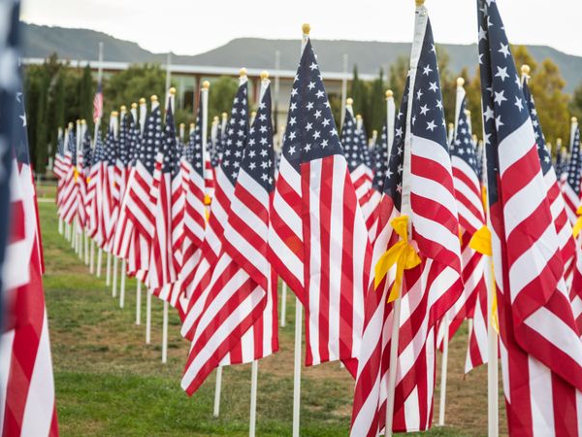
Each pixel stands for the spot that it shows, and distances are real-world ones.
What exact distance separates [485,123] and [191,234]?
624 centimetres

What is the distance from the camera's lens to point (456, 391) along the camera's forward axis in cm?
1141

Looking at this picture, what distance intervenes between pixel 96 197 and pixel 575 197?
34.4ft

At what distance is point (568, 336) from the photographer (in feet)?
14.0

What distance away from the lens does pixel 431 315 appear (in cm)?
581

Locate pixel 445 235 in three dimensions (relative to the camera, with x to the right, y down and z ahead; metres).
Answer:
(0.88, 0.10, 5.30)

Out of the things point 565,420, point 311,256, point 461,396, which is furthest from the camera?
point 461,396

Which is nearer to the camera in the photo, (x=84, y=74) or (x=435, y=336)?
(x=435, y=336)

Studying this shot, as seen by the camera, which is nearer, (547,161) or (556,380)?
(556,380)

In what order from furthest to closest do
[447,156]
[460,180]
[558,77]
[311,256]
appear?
[558,77]
[460,180]
[311,256]
[447,156]

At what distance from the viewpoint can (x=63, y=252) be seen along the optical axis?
28.1 meters

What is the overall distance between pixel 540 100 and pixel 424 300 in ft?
178

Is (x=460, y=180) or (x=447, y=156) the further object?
(x=460, y=180)

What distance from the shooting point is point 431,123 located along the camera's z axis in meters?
5.39

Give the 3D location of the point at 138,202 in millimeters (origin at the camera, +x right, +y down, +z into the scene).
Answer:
(-2103, -220, 12807)

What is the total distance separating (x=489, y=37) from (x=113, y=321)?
12307 mm

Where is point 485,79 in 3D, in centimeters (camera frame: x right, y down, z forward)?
(95, -68, 453)

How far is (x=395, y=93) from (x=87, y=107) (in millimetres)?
21145

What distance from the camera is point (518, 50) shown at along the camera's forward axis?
179 ft

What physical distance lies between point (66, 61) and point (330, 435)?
67097 mm

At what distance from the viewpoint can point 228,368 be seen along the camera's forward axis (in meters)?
12.4

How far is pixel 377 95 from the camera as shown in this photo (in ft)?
210

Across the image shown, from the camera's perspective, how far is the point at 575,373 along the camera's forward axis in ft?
14.0
